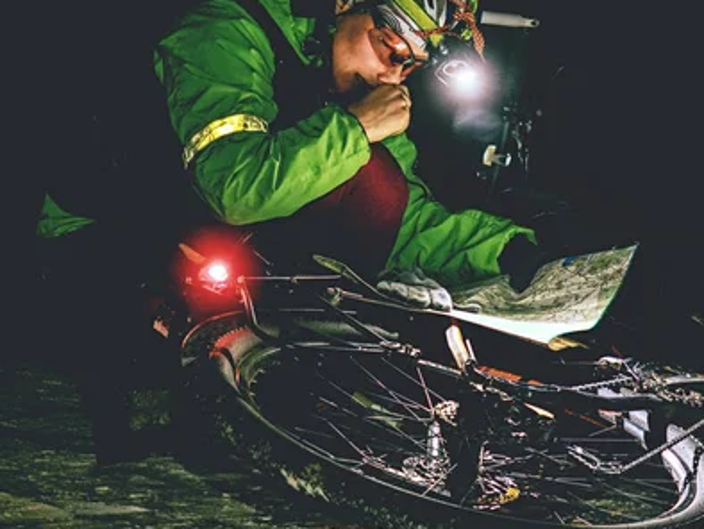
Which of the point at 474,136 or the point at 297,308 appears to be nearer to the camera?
the point at 297,308

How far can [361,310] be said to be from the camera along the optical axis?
118 inches

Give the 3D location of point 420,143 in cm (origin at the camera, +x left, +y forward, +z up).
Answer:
(-55, 609, 95)

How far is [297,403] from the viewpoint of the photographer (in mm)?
3677

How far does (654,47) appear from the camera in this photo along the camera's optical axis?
642cm

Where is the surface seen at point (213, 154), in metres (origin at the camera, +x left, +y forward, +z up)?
(0.50, 2.83, 0.40)

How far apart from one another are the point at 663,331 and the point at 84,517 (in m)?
2.56

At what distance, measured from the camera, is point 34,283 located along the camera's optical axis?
12.7ft

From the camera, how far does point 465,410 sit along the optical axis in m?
2.59

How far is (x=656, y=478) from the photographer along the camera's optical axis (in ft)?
11.8

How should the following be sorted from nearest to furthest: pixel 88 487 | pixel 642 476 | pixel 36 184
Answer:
1. pixel 88 487
2. pixel 642 476
3. pixel 36 184

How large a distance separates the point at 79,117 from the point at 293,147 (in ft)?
4.00

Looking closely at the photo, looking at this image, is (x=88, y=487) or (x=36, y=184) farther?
(x=36, y=184)

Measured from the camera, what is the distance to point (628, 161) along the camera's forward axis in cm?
650

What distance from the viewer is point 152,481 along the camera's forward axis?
2894 millimetres

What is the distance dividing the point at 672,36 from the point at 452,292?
4.25 meters

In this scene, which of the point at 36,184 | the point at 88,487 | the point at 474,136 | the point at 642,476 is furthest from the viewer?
the point at 474,136

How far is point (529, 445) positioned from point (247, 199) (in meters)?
1.31

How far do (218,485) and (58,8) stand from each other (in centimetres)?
329

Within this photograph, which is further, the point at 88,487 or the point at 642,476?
the point at 642,476

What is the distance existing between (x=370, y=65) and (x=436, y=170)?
2556mm

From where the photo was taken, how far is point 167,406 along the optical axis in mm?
3162

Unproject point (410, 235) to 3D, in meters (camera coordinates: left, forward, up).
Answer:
(-0.34, 4.42, 0.17)
